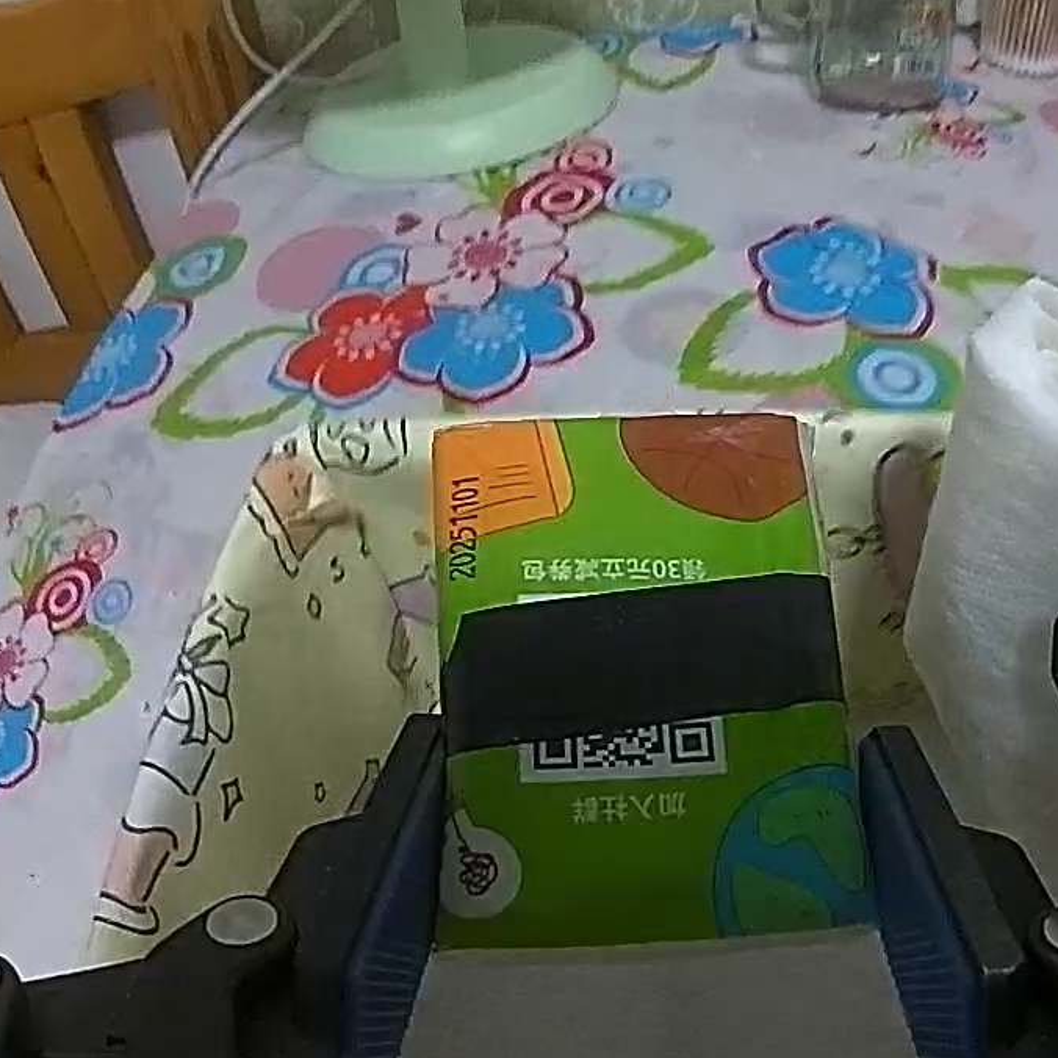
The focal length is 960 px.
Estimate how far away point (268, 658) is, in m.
0.160
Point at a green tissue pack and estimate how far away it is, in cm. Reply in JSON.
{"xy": [653, 778], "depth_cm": 10.6}
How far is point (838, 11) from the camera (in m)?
0.438
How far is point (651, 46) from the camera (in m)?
0.552
